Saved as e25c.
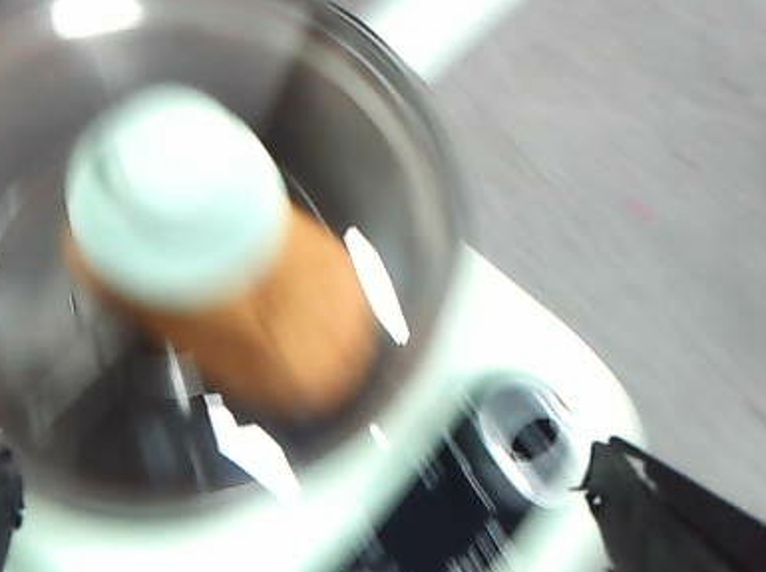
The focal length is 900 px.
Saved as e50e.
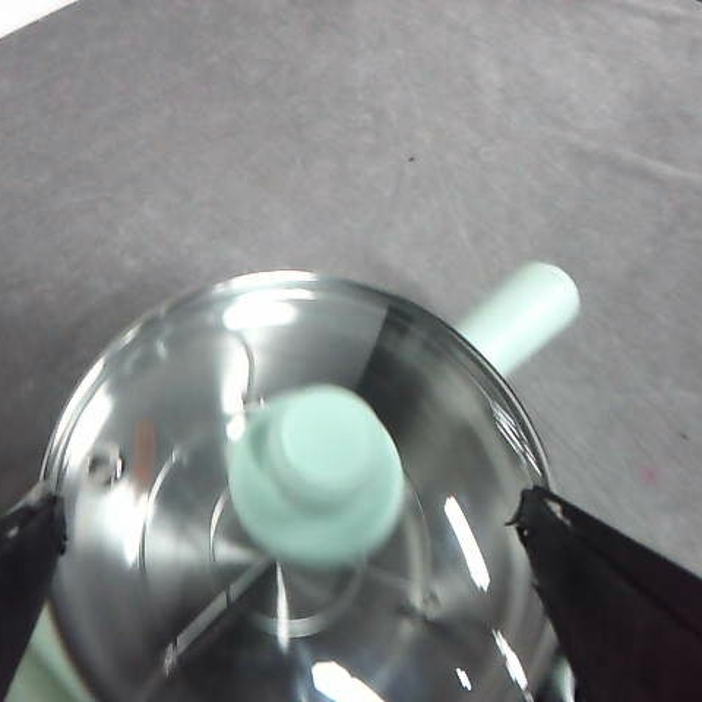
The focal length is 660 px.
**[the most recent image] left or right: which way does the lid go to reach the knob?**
right

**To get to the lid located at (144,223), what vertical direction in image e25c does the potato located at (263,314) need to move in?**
up

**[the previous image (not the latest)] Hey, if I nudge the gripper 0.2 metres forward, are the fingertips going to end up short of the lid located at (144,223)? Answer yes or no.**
no

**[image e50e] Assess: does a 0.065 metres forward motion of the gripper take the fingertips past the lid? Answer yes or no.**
no

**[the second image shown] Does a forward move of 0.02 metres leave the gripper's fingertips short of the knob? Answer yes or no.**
yes

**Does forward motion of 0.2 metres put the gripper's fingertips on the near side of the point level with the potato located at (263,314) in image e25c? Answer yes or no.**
no

